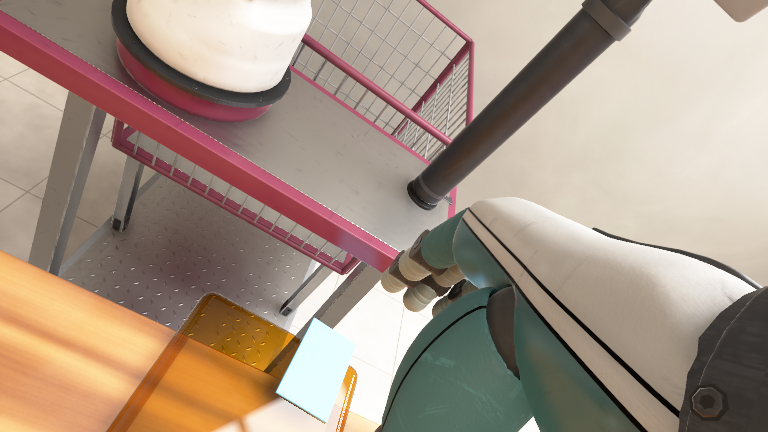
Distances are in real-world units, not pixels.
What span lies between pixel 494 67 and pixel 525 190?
50.0 centimetres

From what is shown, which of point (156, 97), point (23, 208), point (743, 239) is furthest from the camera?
point (743, 239)

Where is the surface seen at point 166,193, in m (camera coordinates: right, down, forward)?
(-0.613, -0.063, 1.129)

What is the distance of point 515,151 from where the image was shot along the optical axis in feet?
4.698

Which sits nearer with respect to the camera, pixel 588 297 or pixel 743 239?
pixel 588 297

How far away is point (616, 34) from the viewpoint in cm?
35.6

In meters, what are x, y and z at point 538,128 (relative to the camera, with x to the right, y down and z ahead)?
(0.524, -0.297, 1.360)

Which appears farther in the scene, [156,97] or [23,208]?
[23,208]

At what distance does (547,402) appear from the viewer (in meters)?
0.067

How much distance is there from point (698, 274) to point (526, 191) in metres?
1.557

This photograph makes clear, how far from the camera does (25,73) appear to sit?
126.1 cm

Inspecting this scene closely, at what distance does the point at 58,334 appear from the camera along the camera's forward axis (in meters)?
0.352

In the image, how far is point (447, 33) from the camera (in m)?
1.213

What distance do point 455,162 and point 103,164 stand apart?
121.8cm

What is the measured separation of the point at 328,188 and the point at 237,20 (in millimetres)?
183

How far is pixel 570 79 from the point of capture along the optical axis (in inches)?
15.51

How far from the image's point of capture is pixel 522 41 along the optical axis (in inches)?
46.89

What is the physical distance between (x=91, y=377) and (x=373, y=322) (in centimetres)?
117.1

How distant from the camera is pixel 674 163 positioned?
135.8 centimetres

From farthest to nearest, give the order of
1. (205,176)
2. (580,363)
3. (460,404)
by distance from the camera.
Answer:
1. (205,176)
2. (460,404)
3. (580,363)

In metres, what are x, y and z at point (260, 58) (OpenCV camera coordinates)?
(-0.114, -0.146, 0.372)

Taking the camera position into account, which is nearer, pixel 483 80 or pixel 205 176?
pixel 205 176

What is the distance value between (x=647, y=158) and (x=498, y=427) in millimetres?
1566
